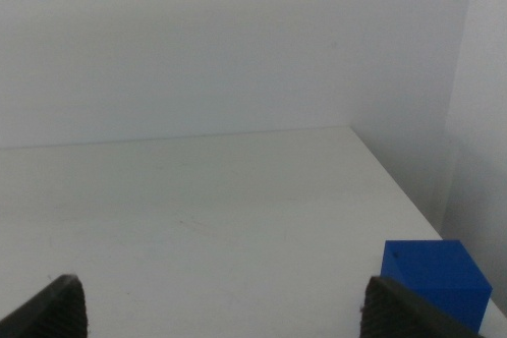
(1) Where is the blue cube at pixel (432, 265) left-right relative to the gripper fingers, and how far (cm)? Tell me briefly.
Solution: Around 14.2 cm to the right.
(2) how far do the fingers have to go forward to get to the blue cube at pixel (432, 265)
I need it in cm. Tell me briefly.
Solution: Approximately 16.2 cm.
